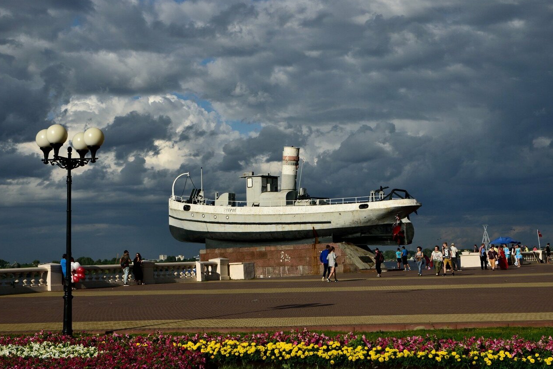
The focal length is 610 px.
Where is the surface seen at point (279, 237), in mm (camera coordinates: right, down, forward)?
(224, 4550, 52337)

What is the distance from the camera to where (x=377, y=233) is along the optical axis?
50.4 metres

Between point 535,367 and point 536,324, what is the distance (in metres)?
3.11

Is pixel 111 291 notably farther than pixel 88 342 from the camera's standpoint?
Yes

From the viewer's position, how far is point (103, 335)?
1073 centimetres

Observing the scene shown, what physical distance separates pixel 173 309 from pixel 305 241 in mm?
37058

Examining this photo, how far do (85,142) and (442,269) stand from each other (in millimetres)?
29920

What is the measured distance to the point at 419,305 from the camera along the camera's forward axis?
15.1 metres

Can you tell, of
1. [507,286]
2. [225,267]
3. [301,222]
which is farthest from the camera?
[301,222]

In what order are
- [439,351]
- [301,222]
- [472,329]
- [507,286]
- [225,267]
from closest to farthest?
[439,351]
[472,329]
[507,286]
[225,267]
[301,222]

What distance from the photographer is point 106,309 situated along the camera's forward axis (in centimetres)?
1611

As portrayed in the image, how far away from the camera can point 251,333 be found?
10.4 metres

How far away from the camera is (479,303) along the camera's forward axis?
49.4ft

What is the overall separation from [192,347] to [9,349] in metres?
2.77

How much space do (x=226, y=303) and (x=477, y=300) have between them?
6.70m

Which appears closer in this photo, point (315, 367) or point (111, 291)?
point (315, 367)

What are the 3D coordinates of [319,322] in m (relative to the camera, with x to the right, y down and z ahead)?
(0.86, 2.73, 12.18)

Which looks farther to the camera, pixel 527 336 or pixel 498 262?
pixel 498 262

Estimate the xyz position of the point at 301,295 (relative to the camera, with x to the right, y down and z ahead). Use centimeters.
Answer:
(77, 348, 1921)

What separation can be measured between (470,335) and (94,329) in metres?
6.95

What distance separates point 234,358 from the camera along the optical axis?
8.97 meters

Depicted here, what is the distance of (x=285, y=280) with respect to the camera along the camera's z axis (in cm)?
3063

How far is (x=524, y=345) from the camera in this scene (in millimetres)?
8308
